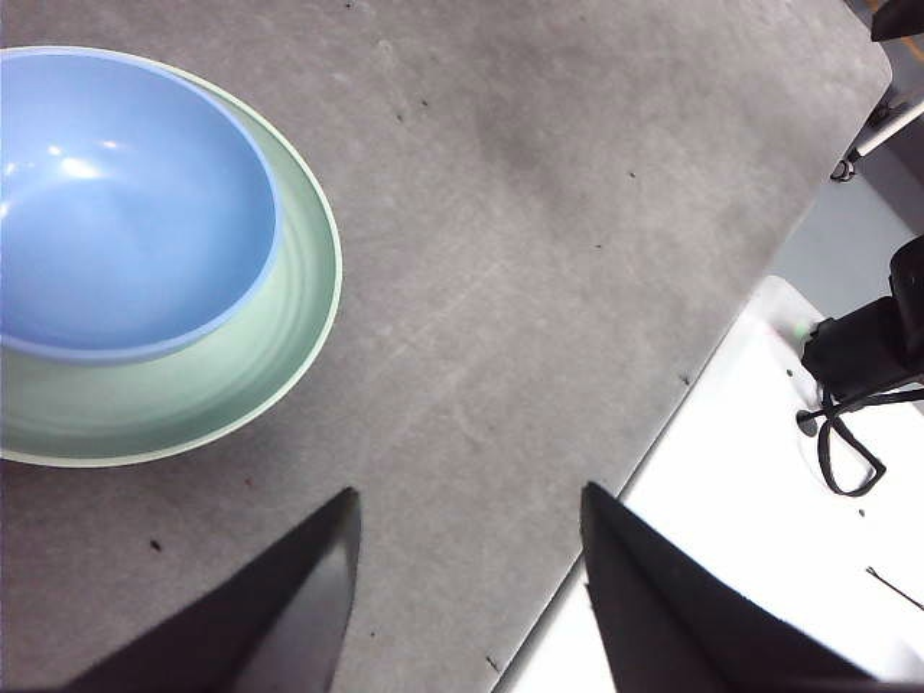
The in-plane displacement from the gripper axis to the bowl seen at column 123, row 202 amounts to 15.3 centimetres to the left and 3.0 centimetres up.
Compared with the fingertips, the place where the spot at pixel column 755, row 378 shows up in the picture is higher.
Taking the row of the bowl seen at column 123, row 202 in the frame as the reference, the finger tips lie below it.
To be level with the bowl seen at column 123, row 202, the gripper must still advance 18.6 centimetres.
